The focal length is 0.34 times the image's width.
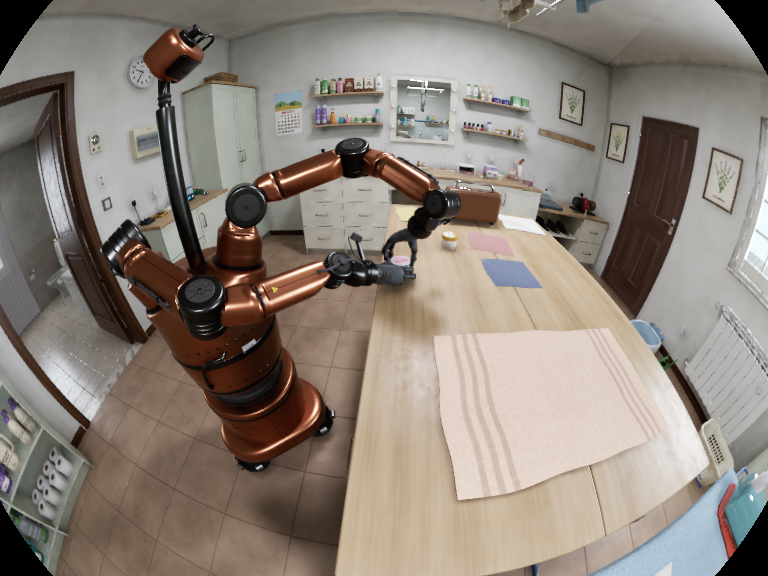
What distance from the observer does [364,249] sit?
2595 millimetres

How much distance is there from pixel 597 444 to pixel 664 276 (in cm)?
250.9

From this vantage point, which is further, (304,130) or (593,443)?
(304,130)

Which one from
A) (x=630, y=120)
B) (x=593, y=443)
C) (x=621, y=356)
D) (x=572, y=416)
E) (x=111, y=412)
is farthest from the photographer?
(x=630, y=120)

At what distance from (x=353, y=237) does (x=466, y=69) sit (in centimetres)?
262.4

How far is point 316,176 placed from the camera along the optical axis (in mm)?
628

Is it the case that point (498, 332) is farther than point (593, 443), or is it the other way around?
point (498, 332)

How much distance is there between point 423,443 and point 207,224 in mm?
2222

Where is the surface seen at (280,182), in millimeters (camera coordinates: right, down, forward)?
(-262, -267, 599)

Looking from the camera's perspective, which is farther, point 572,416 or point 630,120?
point 630,120

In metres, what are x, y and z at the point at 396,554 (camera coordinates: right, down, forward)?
(0.016, 0.339, 0.214)

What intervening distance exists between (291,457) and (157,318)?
927 mm

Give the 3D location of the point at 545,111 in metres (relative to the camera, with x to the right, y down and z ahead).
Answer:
(1.764, -1.928, 2.056)

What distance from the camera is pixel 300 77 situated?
2.075 metres

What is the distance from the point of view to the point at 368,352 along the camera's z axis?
51.8 centimetres

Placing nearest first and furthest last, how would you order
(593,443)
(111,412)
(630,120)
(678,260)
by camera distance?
1. (593,443)
2. (111,412)
3. (678,260)
4. (630,120)

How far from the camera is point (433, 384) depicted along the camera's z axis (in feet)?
1.487

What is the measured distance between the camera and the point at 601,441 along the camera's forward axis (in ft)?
1.000

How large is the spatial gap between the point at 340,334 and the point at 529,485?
5.142ft

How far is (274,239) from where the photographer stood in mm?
3063

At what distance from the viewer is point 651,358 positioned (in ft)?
1.448

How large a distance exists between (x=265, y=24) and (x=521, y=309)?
3387 mm

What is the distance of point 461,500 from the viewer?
0.905ft
